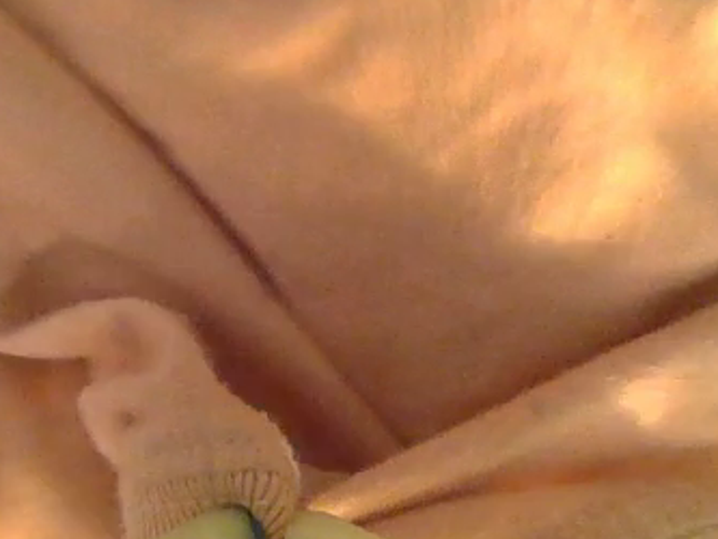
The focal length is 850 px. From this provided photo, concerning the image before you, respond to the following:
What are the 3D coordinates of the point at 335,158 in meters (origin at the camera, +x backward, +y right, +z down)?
(-0.126, -0.004, -0.016)

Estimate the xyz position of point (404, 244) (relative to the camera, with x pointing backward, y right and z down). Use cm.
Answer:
(-13.1, 0.7, -0.4)

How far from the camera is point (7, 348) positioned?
124 mm

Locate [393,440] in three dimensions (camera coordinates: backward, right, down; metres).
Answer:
(-0.141, 0.005, 0.028)

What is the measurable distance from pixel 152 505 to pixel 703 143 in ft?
0.299

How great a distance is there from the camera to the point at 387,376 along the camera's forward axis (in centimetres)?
14.0

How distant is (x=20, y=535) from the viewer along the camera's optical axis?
13.1cm

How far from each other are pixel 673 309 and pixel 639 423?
0.018m

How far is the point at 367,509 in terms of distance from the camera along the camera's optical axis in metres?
0.125

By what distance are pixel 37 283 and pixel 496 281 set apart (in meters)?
0.070

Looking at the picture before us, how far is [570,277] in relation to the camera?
131 mm

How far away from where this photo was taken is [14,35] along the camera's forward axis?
0.119 metres

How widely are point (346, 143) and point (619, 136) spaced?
3.9 centimetres

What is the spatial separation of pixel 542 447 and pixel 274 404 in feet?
0.133

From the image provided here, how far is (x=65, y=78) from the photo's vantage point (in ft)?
0.395

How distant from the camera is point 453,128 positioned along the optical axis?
0.124 metres

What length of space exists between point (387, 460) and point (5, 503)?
61 mm

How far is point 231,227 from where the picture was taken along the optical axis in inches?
5.20
